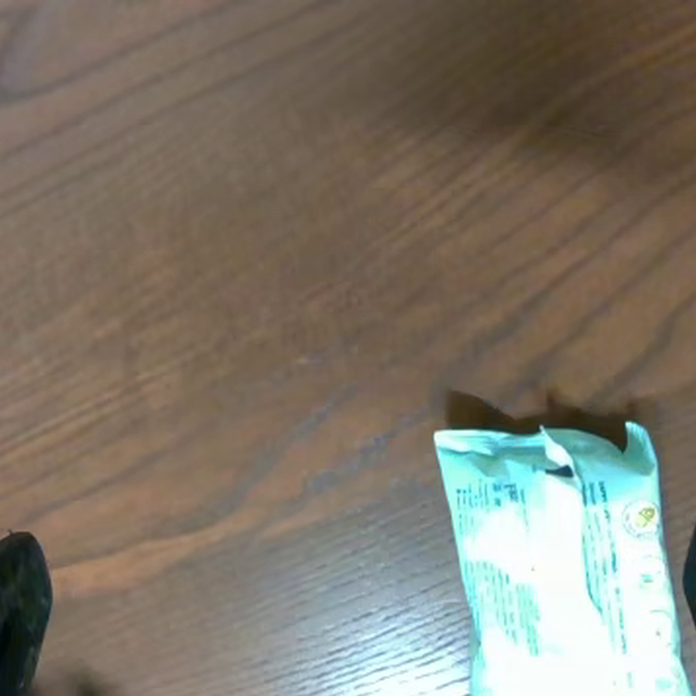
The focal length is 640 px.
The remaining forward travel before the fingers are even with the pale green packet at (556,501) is 11 centimeters.
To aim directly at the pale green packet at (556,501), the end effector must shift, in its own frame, down.
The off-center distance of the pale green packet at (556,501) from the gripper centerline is 7 centimeters right.
